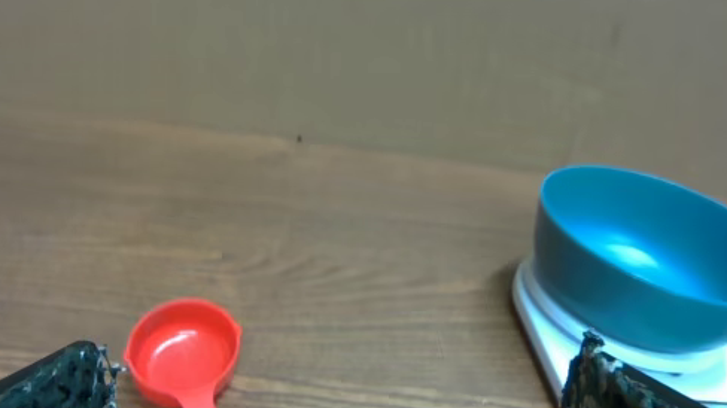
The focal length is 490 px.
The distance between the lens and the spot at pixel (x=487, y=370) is 34.3 cm.
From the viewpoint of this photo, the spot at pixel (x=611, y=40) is 57.5 cm away.
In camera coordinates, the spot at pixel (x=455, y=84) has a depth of 59.5 cm.
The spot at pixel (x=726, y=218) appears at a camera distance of 38.1 cm.
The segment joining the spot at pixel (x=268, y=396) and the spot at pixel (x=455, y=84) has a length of 43.4 cm.
